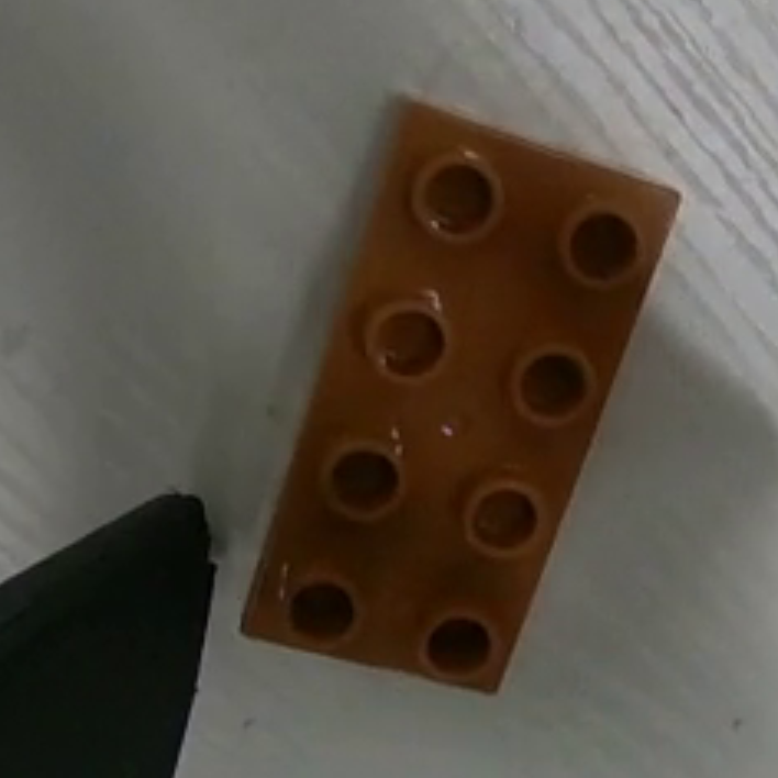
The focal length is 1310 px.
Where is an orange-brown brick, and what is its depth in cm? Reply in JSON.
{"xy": [502, 271], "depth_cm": 14.3}
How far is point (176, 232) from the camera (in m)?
0.143
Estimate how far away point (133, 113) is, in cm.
13.9
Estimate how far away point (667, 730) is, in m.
0.171
